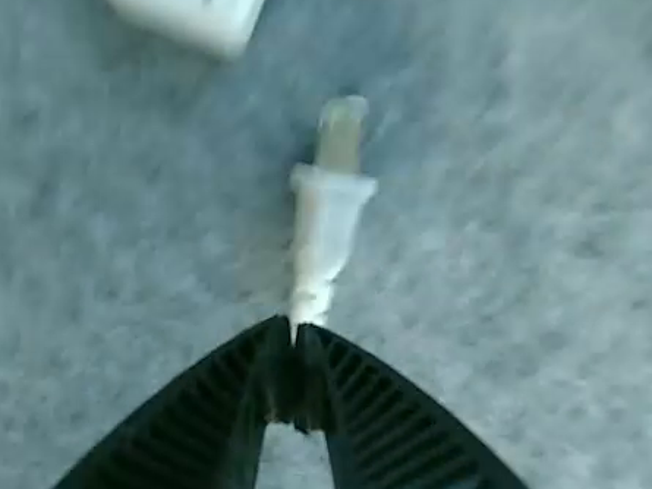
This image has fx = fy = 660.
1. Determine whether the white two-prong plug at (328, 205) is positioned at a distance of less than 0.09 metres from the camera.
No.
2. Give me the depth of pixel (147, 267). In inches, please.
About 6.2 inches from the camera.
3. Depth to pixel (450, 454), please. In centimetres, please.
Roughly 9.4 centimetres.
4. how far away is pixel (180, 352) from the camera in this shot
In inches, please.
It's roughly 6.3 inches from the lens.
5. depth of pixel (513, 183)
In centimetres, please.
Maybe 16.6 centimetres.
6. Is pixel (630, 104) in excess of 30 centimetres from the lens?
No.
